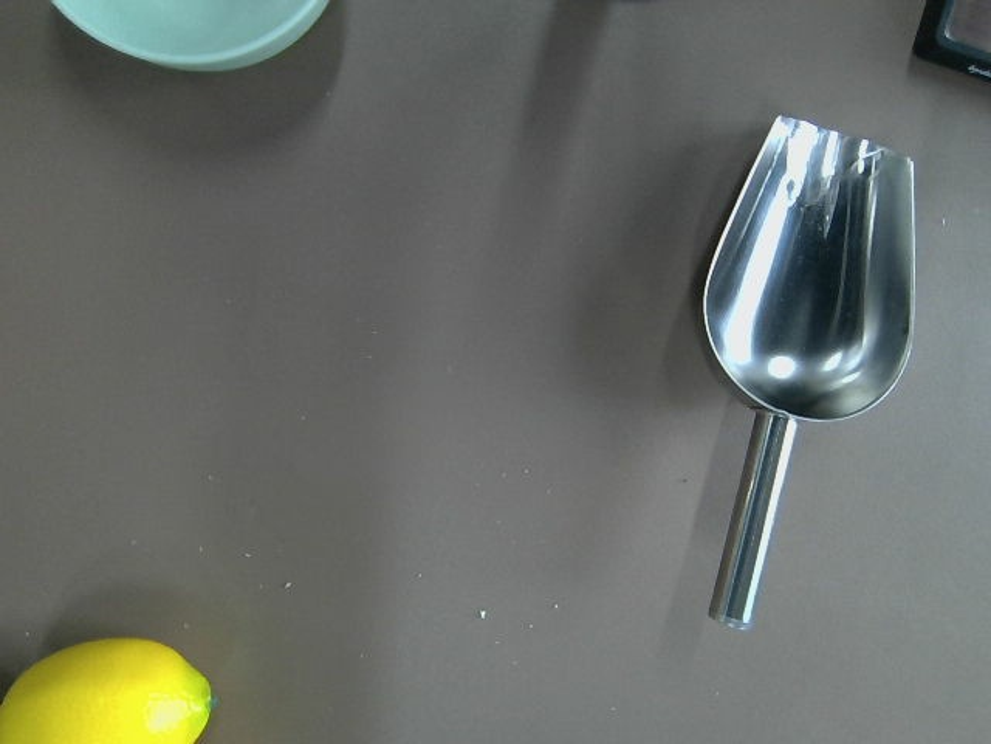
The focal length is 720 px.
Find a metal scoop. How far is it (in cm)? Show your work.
Location: (810, 285)
Opposite edges: (725, 371), (900, 375)
Size in pixels = sqrt((900 - 725)^2 + (375 - 371)^2) = 175 px
True size: about 7.6 cm
Distance from the camera = focal length * true size / size in pixels = 720 * 7.6 / 175 = 31.3 cm
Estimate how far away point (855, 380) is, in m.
0.326
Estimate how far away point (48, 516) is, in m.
0.347
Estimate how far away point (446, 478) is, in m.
0.356
